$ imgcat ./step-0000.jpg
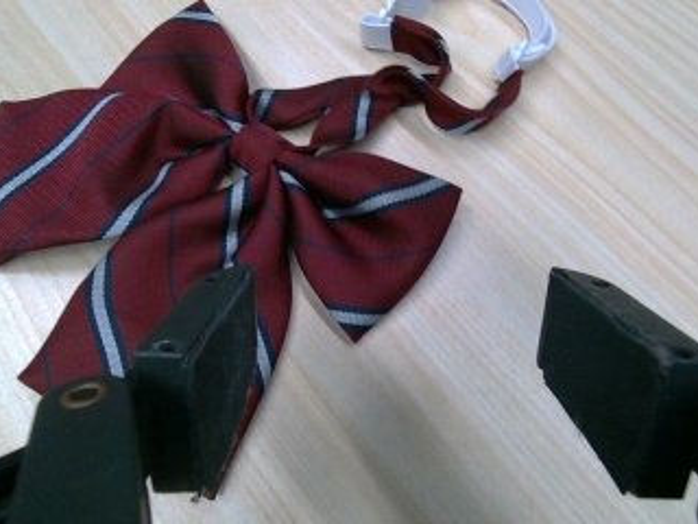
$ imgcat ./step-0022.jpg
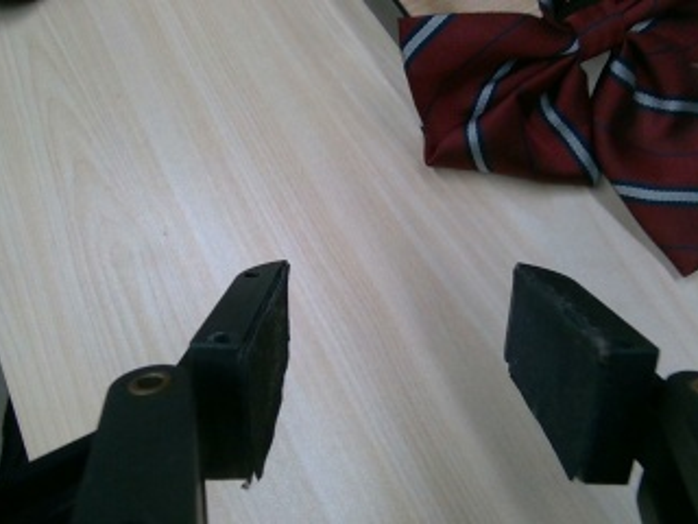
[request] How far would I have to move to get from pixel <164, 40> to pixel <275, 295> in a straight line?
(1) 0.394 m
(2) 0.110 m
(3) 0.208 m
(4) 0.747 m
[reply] (3)
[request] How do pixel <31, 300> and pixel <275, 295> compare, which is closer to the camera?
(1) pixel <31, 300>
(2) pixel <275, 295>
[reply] (2)
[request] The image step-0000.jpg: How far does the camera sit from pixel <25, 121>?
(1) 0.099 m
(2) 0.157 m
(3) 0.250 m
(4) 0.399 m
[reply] (2)
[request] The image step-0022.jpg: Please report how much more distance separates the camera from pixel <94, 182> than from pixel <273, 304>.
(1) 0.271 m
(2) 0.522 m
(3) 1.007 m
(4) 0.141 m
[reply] (4)
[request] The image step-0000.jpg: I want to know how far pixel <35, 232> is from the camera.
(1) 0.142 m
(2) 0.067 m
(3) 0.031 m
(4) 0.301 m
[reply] (1)
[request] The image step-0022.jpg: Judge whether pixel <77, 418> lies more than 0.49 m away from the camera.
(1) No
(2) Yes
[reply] (1)
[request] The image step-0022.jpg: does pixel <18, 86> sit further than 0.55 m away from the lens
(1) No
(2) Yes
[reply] (1)
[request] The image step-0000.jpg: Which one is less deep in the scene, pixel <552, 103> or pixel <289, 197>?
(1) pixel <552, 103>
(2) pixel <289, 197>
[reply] (2)
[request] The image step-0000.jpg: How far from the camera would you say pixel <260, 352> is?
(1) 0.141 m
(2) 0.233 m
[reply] (1)
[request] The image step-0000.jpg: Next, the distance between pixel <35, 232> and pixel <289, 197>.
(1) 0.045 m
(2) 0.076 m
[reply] (2)
